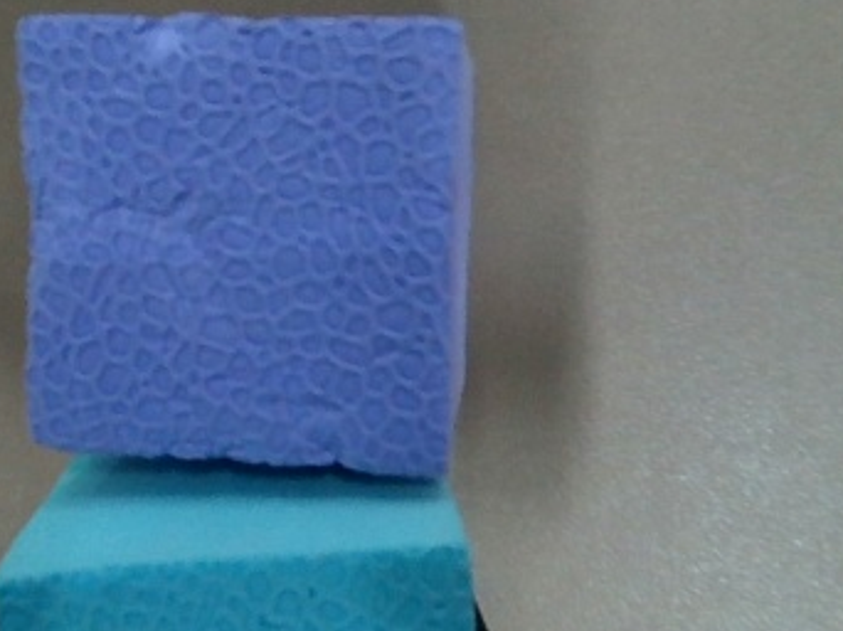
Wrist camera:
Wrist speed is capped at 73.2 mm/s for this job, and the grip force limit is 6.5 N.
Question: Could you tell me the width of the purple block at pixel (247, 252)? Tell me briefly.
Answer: About 54 mm, judging by the image.

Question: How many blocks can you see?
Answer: Two

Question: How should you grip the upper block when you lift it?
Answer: Close gently on two opposite sides and lift it straight up, so the soft block isn't crushed and the one below isn't knocked.

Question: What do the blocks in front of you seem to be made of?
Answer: Soft foam or sponge

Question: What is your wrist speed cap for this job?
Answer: 73.2 mm/s

